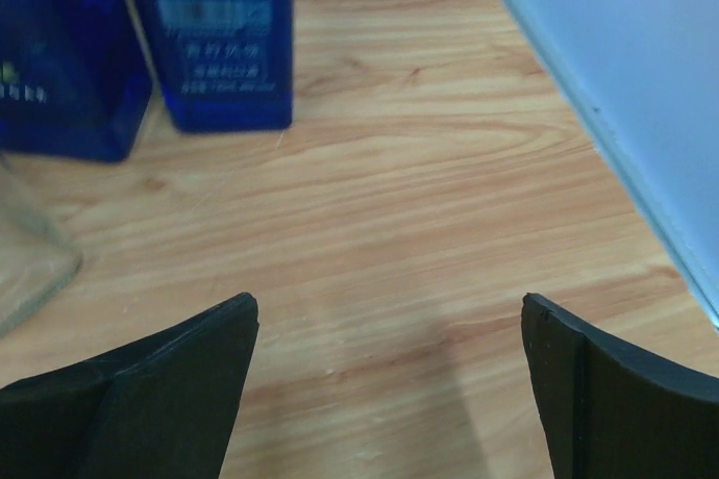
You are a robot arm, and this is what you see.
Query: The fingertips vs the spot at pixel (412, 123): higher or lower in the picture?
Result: lower
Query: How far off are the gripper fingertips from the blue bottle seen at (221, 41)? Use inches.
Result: 5.3 inches
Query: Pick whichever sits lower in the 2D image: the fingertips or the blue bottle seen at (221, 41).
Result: the fingertips
